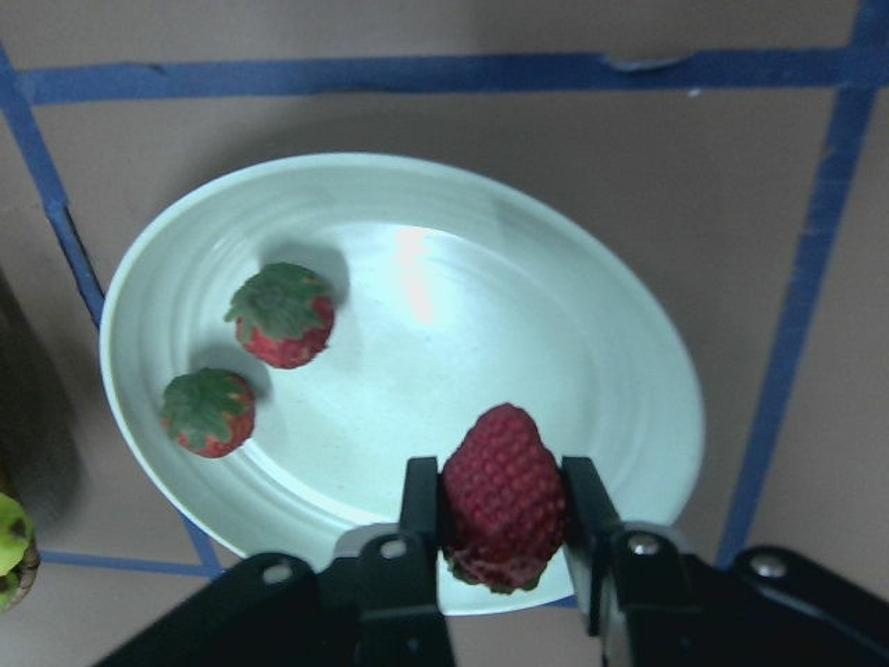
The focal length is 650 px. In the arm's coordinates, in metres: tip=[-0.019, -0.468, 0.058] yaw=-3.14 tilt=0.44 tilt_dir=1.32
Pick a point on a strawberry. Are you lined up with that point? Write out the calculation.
Strawberry: at (502, 478)
Going straight down, the gripper lands at: (502, 489)
Error right in the image ≈ 0.000 m
Error up in the image ≈ 0.021 m
Image right, in the arm's axes = (cos(yaw), sin(yaw)) = (cos(-3.14), sin(-3.14)) = (-1.000, -0.002)
Image up, in the arm's axes = (-sin(yaw), cos(yaw)) = (0.002, -1.000)
Move = error right * image right + error up * image up = 0.000 * (-1.000, -0.002) + 0.021 * (0.002, -1.000) = (0.000, -0.021) m
Target = tip + move = (-0.019, -0.468) + (0.000, -0.021) = (-0.019, -0.489) m
Distance to move = sqrt(0.000^2 + (-0.021)^2) = 0.021 m
Lined up (within 0.02 m)? 0.021 >= 0.02, so no
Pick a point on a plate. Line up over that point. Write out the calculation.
Plate: at (477, 299)
Going straight down, the gripper lands at: (502, 489)
Error right in the image ≈ -0.013 m
Error up in the image ≈ 0.012 m
Image right, in the arm's axes = (cos(yaw), sin(yaw)) = (cos(-3.14), sin(-3.14)) = (-1.000, -0.002)
Image up, in the arm's axes = (-sin(yaw), cos(yaw)) = (0.002, -1.000)
Move = error right * image right + error up * image up = -0.013 * (-1.000, -0.002) + 0.012 * (0.002, -1.000) = (0.013, -0.012) m
Target = tip + move = (-0.019, -0.468) + (0.013, -0.012) = (-0.006, -0.480) m
Distance to move = sqrt(0.013^2 + (-0.012)^2) = 0.018 m
Lined up to begin with (within 0.02 m)? 0.018 < 0.02, so yes
